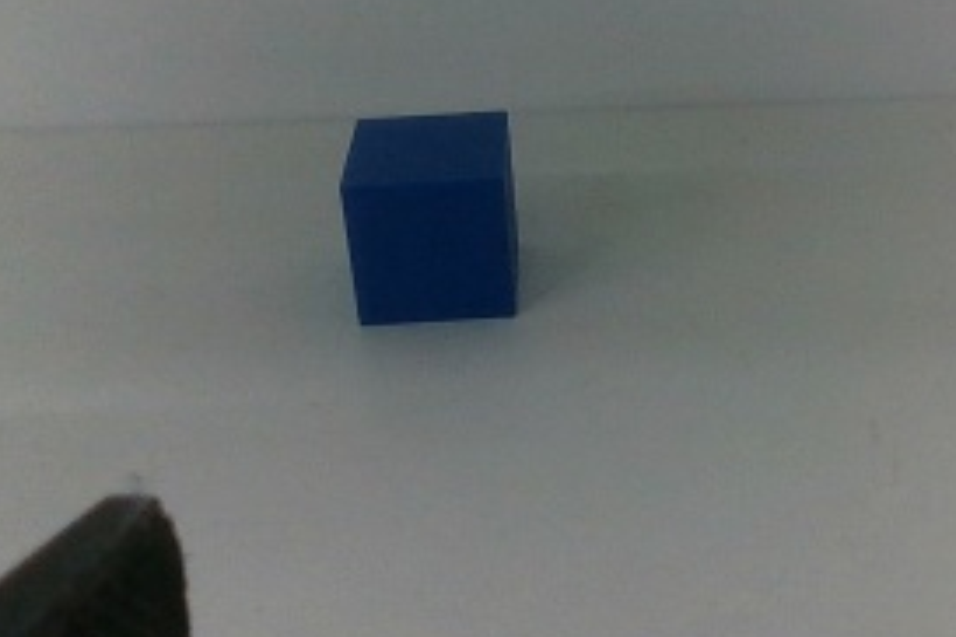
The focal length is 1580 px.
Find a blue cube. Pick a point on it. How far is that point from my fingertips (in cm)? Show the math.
Where the fingertips would meet: pixel (673, 615), depth ≈ 11.9 cm
Blue cube: pixel (428, 218), depth ≈ 49.0 cm
Forward = object depth - fingertip depth = 49.0 - 11.9 = 37.1 cm
Right of the fingertips ≈ -5.5 cm
Down from the fingertips ≈ -2.4 cm
Distance = sqrt(forward^2 + right^2 + down^2) = sqrt(37.1^2 + (-5.5)^2 + (-2.4)^2) = 37.6 cm
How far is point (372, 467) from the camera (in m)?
0.443
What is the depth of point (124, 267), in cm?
55.0
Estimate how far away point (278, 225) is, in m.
0.574
